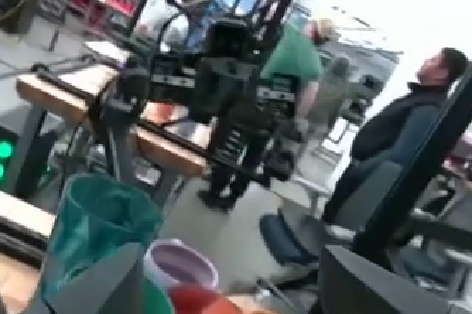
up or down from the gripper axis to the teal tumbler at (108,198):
Down
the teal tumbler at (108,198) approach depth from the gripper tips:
301 mm
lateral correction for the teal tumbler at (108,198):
Left
